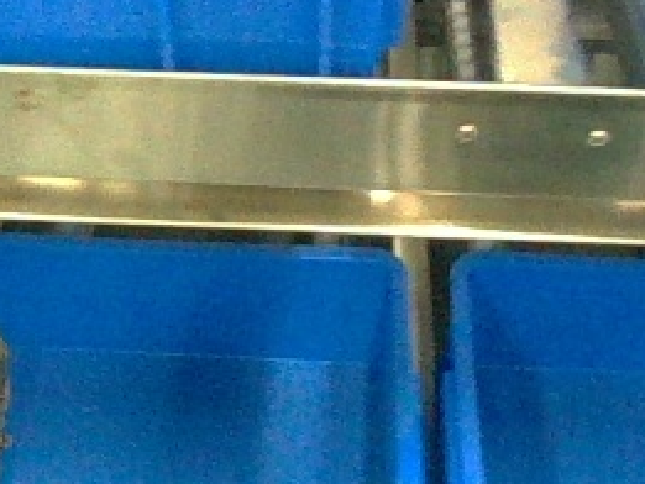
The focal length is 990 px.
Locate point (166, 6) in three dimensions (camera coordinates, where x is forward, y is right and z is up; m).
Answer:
(0.394, -0.063, 0.096)

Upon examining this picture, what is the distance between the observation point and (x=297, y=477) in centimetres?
86.6

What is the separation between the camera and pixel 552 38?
1.603ft

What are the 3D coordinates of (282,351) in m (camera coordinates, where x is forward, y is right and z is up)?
(0.905, -0.036, -0.097)

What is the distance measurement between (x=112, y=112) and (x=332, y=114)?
80mm

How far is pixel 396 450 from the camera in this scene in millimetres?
785

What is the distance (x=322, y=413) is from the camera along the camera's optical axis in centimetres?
89.3

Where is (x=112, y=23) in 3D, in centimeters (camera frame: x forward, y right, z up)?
(40.1, -8.7, 9.1)

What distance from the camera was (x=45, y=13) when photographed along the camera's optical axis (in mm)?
398

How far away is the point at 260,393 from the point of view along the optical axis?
2.947 ft

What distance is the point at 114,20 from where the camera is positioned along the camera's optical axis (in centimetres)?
40.0

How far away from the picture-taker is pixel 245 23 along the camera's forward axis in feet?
1.318

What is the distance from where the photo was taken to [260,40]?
408mm
